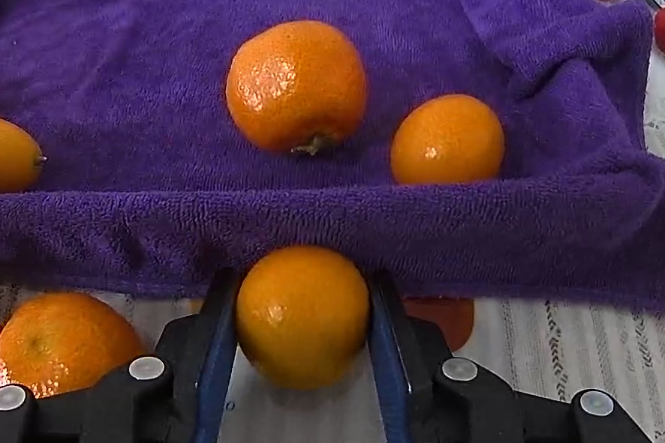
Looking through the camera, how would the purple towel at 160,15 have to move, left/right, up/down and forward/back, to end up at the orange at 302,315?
right: 73 millimeters, down: 108 millimeters, back: 125 millimeters

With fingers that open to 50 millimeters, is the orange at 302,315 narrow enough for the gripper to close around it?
yes

